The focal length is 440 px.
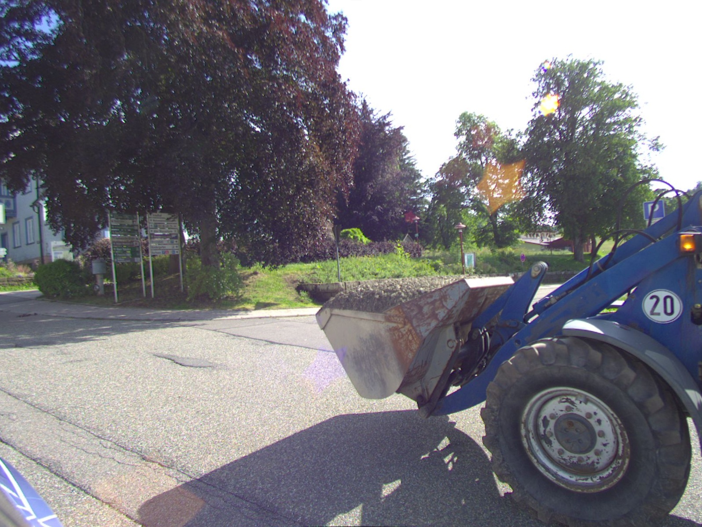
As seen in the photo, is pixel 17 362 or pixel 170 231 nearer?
pixel 17 362

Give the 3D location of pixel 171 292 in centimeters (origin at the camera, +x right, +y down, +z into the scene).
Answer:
(-607, 95, 1492)

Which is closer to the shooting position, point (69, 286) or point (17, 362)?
point (17, 362)

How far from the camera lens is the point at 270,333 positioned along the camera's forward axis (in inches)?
355

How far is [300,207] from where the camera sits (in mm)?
13232

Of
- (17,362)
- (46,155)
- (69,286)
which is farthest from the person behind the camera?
(46,155)

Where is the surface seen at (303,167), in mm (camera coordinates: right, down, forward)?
(-1202, -2344, 11073)

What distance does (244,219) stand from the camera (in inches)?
522

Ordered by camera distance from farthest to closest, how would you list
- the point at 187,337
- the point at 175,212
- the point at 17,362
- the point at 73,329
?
the point at 175,212
the point at 73,329
the point at 187,337
the point at 17,362

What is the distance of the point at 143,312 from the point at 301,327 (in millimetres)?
5227

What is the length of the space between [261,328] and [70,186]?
334 inches

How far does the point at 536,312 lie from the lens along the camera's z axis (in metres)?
3.25

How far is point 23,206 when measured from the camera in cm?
2566

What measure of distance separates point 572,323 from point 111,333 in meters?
8.87

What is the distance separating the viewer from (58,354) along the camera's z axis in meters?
7.22

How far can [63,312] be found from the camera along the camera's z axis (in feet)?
40.4

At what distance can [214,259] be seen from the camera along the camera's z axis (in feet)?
54.5

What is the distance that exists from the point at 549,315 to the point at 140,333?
8.47 metres

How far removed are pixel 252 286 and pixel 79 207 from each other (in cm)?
614

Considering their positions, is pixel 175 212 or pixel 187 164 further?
pixel 175 212

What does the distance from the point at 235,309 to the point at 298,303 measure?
2.26 meters

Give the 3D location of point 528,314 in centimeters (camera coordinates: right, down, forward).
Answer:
(136, 38, 333)

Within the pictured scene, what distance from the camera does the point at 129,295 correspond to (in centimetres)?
1483
